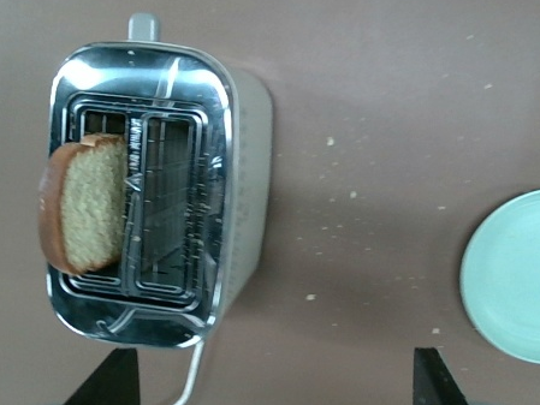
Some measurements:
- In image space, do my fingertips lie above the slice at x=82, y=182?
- No.
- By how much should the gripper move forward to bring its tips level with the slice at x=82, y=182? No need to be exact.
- 0.18 m from the fingertips.
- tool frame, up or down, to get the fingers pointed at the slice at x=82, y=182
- Move up.
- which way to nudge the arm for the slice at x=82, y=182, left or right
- The answer is left.
